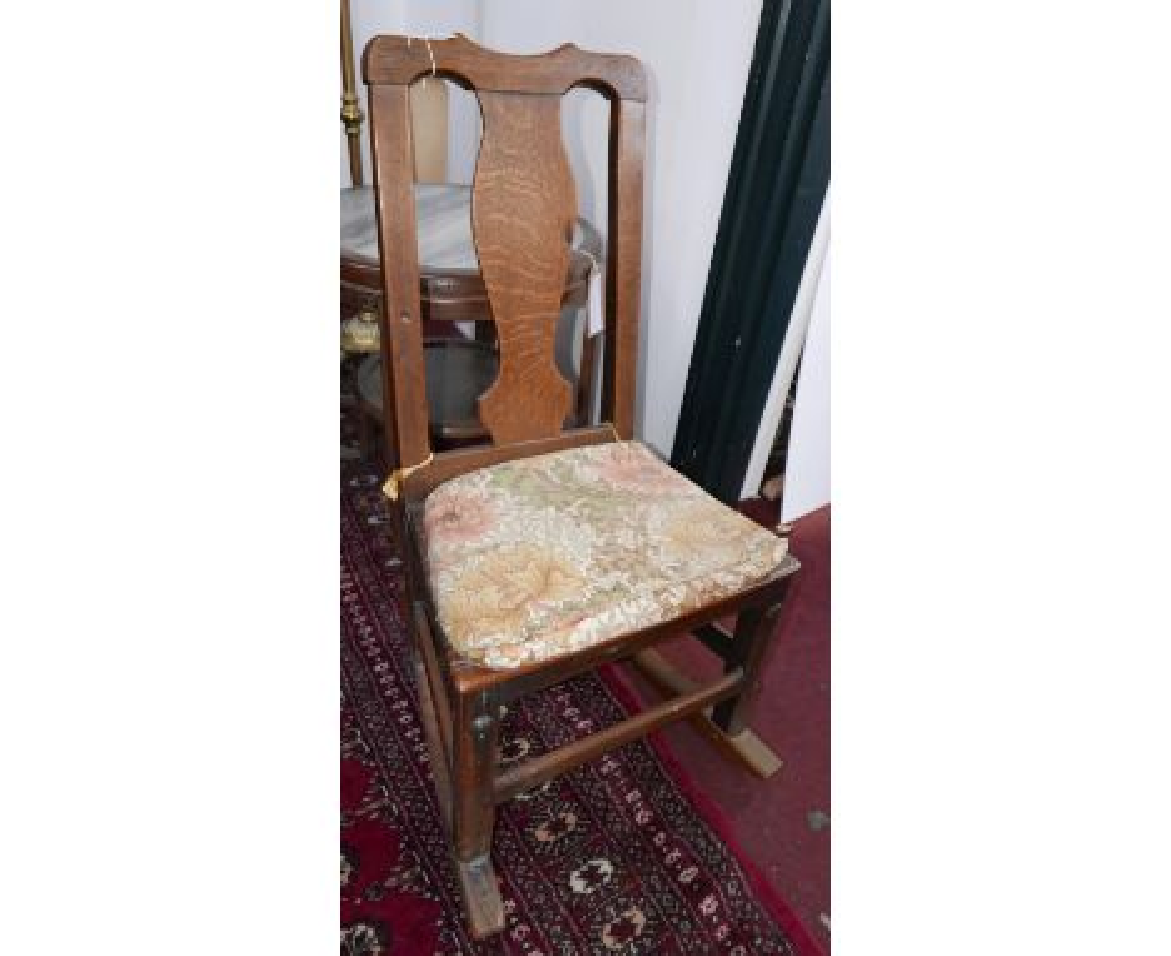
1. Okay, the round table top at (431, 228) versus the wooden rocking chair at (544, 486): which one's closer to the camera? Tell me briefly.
Going with the wooden rocking chair.
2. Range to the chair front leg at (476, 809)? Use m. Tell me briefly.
Roughly 0.99 metres.
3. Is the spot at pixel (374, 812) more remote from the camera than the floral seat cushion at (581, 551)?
yes
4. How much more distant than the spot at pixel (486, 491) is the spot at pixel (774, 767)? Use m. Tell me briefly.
Close to 0.18 metres.
